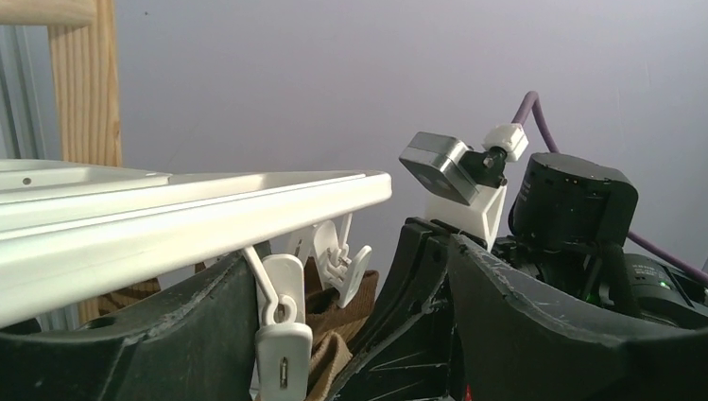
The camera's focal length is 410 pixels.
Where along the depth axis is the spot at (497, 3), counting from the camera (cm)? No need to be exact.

50 cm.

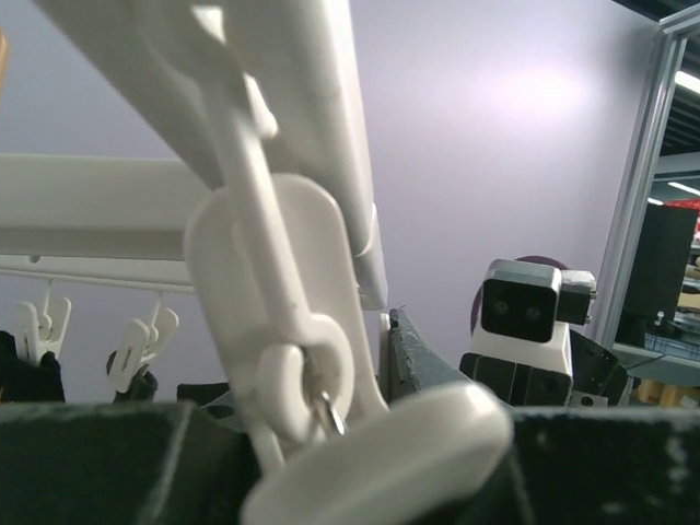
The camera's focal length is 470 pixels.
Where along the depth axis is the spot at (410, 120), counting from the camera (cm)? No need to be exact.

62 cm.

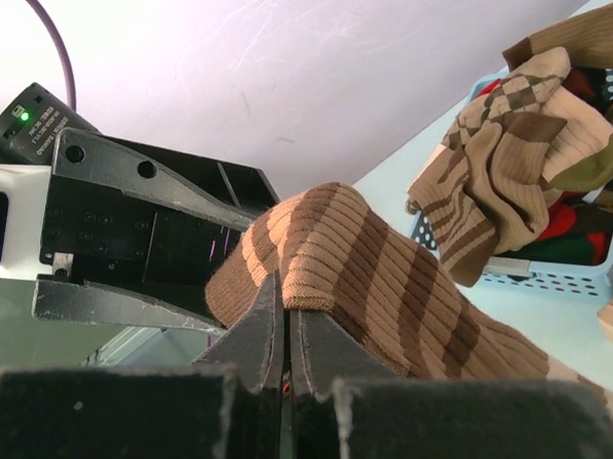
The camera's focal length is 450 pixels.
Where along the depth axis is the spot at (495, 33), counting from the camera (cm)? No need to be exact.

78 cm.

